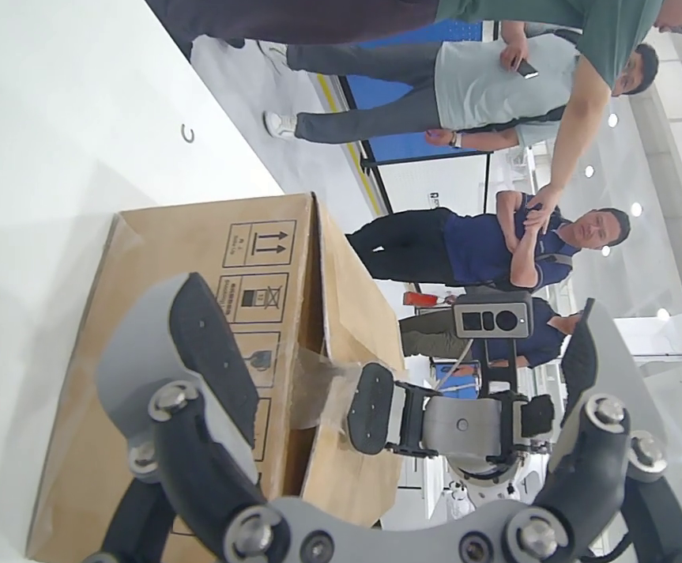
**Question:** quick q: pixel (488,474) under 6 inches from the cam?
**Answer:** no

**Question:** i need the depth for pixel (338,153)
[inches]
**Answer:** 109.9

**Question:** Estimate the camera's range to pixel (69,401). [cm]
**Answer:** 26.1

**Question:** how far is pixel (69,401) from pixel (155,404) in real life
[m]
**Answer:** 0.233

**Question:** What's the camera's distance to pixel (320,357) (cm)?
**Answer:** 21.6

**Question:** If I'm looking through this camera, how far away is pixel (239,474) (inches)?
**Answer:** 3.0

